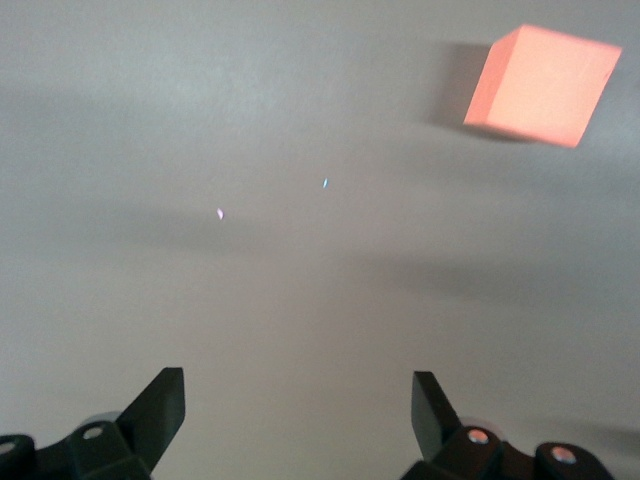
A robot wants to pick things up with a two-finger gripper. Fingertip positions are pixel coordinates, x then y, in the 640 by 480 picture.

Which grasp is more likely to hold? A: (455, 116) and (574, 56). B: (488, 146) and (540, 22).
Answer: B

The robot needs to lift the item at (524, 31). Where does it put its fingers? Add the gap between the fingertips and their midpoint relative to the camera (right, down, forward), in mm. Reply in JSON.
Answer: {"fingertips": [[530, 156], [533, 22]], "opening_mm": 88, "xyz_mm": [147, -107, 270]}

